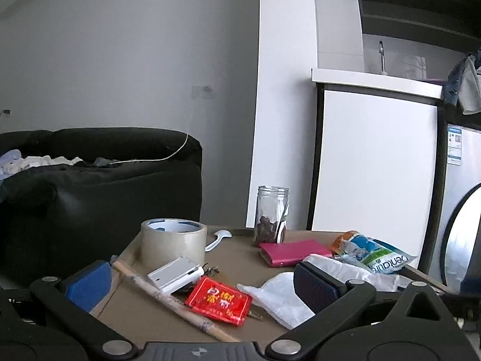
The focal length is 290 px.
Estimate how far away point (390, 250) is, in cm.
40.3
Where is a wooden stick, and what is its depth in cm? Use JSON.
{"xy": [206, 325], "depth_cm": 23.5}
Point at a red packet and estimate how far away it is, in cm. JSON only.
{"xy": [213, 299], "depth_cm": 27.3}
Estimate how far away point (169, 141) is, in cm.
151.8
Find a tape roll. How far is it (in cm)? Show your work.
Pixel: (168, 240)
Edge pixels: (141, 244), (205, 244)
Size in pixels = 205 - 141 = 64 px
True size ≈ 8.6 cm
Depth = focal length × true size / size in pixels = 290 × 8.6 / 64 = 39.0 cm
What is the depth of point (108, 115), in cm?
206.3
